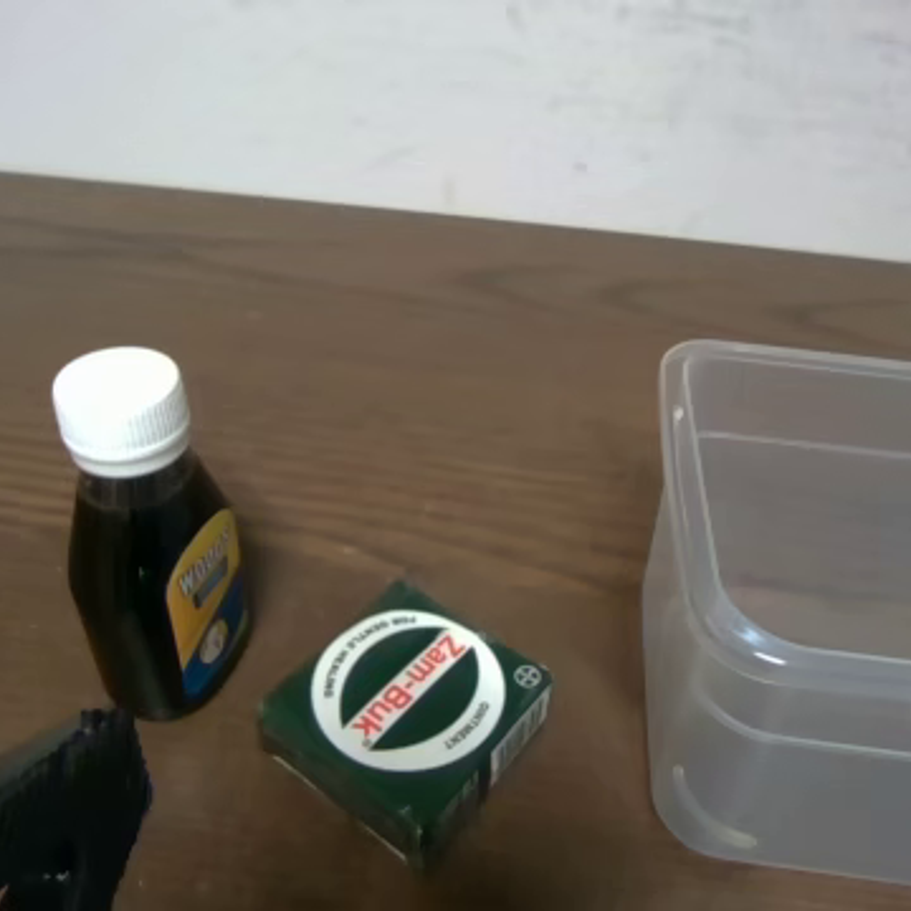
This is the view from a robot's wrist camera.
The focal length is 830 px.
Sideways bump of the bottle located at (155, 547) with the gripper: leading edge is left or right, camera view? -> Left.
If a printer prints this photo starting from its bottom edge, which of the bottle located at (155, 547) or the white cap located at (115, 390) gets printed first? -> The bottle.
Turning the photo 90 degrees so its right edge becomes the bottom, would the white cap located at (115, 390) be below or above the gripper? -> Above.
